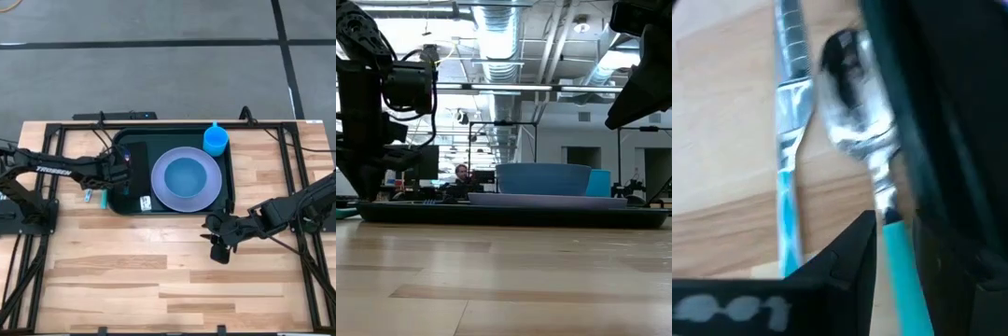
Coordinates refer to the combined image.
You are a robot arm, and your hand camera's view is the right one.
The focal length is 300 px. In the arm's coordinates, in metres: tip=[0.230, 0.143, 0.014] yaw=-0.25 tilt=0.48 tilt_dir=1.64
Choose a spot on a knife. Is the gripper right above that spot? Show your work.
Knife: at (790, 140)
Going straight down, the gripper lands at: (901, 219)
Gap right in the picture ~ -0.054 m
Gap up in the picture ~ 0.038 m
Picture right, in the arm's axes = (cos(yaw), sin(yaw)) = (cos(-0.25), sin(-0.25)) = (0.969, -0.247)
Picture up, in the arm's axes = (-sin(yaw), cos(yaw)) = (0.247, 0.969)
Move = gap right * picture right + gap up * picture up = -0.054 * (0.969, -0.247) + 0.038 * (0.247, 0.969) = (-0.043, 0.050) m
Target = tip + move = (0.230, 0.143) + (-0.043, 0.050) = (0.187, 0.193) m
Distance to move = sqrt((-0.043)**2 + 0.050**2) = 0.066 m
Lined up (within 0.02 m)? 0.066 >= 0.02, so no
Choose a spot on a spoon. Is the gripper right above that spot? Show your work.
Spoon: at (859, 126)
Going straight down, the gripper lands at: (901, 219)
Gap right in the picture ~ -0.019 m
Gap up in the picture ~ 0.043 m
Picture right, in the arm's axes = (cos(yaw), sin(yaw)) = (cos(-0.25), sin(-0.25)) = (0.969, -0.247)
Picture up, in the arm's axes = (-sin(yaw), cos(yaw)) = (0.247, 0.969)
Move = gap right * picture right + gap up * picture up = -0.019 * (0.969, -0.247) + 0.043 * (0.247, 0.969) = (-0.008, 0.046) m
Target = tip + move = (0.230, 0.143) + (-0.008, 0.046) = (0.222, 0.189) m
Distance to move = sqrt((-0.008)**2 + 0.046**2) = 0.047 m
Lined up (within 0.02 m)? 0.047 >= 0.02, so no
